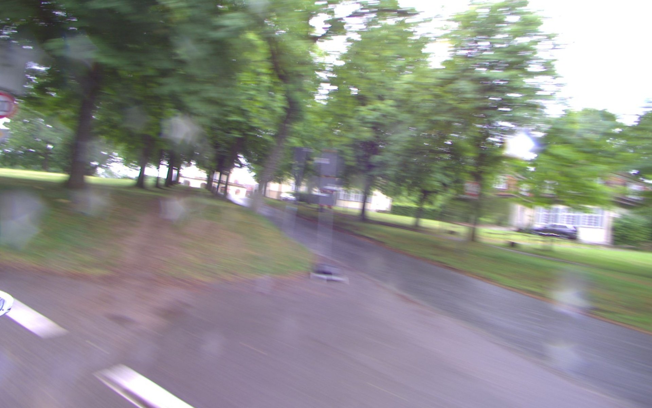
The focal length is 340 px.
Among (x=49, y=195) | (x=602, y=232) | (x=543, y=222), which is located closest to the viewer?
(x=49, y=195)

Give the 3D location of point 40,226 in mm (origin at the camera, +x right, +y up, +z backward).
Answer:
(-5778, -266, -6760)

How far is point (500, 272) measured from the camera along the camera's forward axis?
11568 millimetres

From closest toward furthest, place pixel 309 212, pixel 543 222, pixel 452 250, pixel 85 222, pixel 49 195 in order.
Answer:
pixel 85 222, pixel 49 195, pixel 452 250, pixel 309 212, pixel 543 222

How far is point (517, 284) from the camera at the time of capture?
10.5 metres

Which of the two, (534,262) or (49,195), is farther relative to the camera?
(534,262)

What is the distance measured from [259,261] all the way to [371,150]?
2130cm

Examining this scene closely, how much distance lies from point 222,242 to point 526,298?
7.91 metres

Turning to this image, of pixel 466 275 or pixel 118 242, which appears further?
pixel 466 275

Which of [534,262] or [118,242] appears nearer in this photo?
[118,242]

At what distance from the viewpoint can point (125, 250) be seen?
6494mm

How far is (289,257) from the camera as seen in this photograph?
8696 mm

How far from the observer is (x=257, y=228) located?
9431mm

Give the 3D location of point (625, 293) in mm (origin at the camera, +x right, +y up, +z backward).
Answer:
(7537, -1959, -8474)

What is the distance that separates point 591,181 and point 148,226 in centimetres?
1903

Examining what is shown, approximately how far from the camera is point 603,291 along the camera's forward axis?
29.1ft

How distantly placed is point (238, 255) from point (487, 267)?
9.14 meters

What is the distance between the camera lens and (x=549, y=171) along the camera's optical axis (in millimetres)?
16069

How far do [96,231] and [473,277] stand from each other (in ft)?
35.3

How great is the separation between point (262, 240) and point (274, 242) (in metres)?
0.49

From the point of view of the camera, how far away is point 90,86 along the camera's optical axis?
9087 millimetres

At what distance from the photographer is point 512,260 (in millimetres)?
12008

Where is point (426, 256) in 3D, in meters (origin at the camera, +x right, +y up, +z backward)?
(4.31, -1.82, -14.57)
